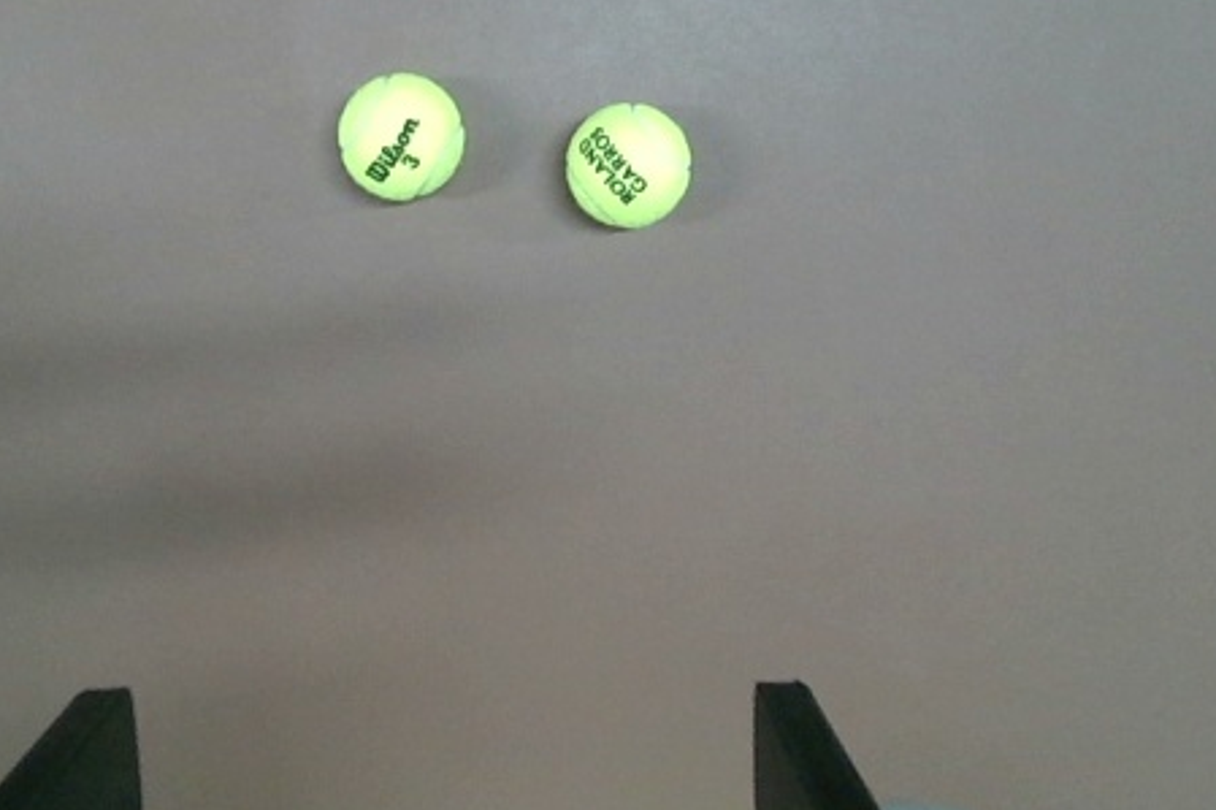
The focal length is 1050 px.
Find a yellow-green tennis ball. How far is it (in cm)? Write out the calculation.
Location: (626, 161)
Edges: (567, 165), (689, 165)
Size in pixels = 689 - 567 = 122 px
Physical size: about 6.5 cm
Depth = focal length * physical size / size in pixels = 1050 * 6.5 / 122 = 55.9 cm
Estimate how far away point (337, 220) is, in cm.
61.9
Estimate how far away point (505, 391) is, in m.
0.638
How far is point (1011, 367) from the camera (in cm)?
63.6
